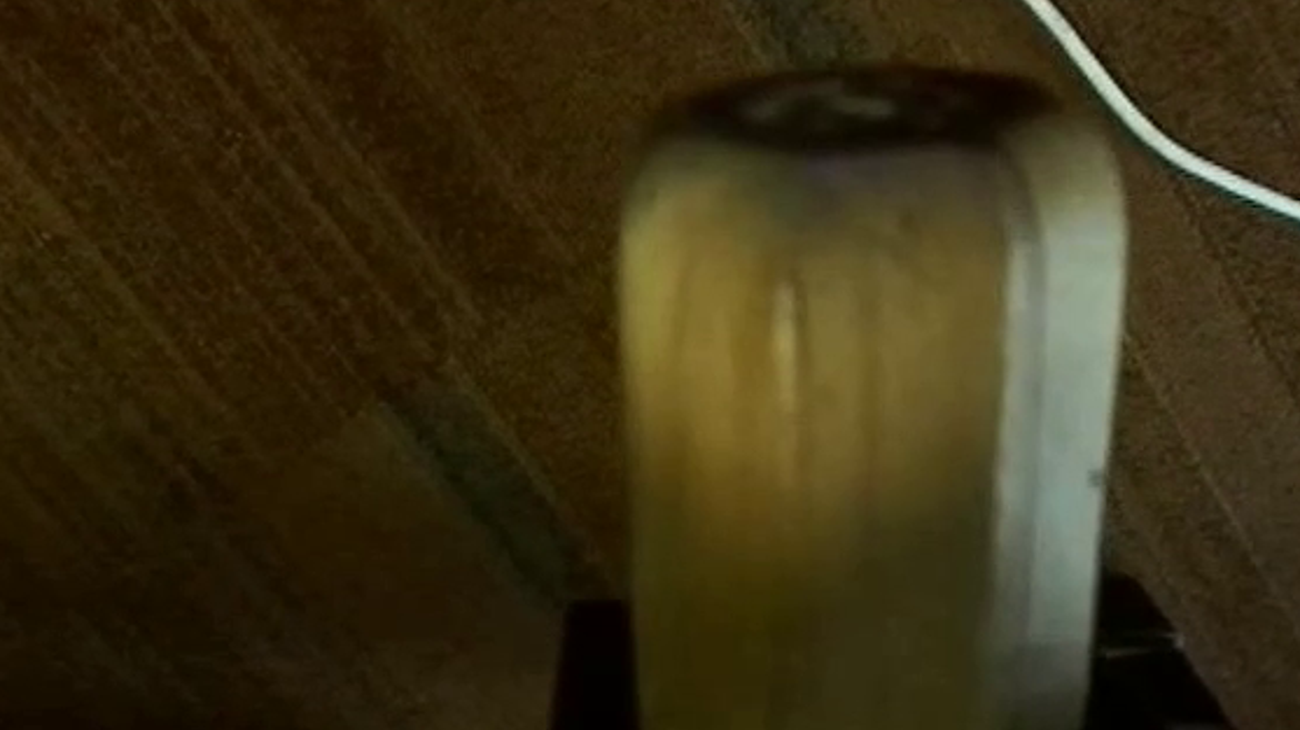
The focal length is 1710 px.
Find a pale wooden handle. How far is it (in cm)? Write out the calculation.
Position in the image: (820, 367)
Endpoints: (629, 550), (1094, 589)
Span in the image = sqrt((1094 - 629)^2 + (589 - 550)^2) = 467 px
Physical span ≈ 3.6 cm
Distance from the camera = focal length * physical span / span in the image = 1710 * 3.6 / 467 = 13.2 cm
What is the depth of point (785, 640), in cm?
12.9
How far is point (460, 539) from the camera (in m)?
1.09
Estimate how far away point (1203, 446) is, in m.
1.06
